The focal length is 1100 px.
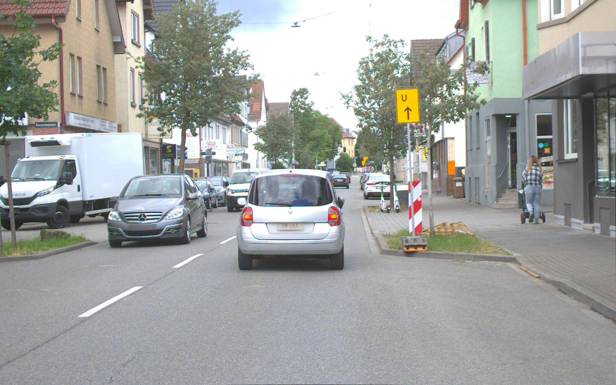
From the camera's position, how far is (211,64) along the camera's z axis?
44.6 m

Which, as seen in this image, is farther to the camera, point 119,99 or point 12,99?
point 119,99

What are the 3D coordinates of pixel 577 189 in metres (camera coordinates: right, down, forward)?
(6.40, 0.03, 25.86)

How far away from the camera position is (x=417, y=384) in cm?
792

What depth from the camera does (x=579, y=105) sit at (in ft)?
86.4

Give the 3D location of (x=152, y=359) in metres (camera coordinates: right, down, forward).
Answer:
(-1.23, 1.36, 8.81)

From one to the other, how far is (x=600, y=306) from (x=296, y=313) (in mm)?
3440

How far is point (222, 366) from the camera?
848 cm

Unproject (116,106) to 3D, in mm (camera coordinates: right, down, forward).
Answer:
(-8257, -3553, 47954)

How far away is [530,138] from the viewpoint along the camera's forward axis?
39.7 m

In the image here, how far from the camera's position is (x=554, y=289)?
1445cm

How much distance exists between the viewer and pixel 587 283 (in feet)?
46.1

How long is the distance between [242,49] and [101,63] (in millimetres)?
6091

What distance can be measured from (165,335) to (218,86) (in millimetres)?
35778

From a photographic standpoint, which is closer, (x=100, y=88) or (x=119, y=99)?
(x=100, y=88)

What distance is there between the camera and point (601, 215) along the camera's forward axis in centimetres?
2409

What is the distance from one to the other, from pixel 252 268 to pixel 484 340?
705 centimetres

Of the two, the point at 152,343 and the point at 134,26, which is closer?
the point at 152,343

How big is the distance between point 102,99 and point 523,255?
29853mm

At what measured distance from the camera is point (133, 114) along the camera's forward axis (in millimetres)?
52744

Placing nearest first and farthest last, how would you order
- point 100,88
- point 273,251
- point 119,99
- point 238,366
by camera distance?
point 238,366 → point 273,251 → point 100,88 → point 119,99

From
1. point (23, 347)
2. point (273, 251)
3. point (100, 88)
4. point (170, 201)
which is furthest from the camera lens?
point (100, 88)

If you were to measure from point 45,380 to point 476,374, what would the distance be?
3.16m
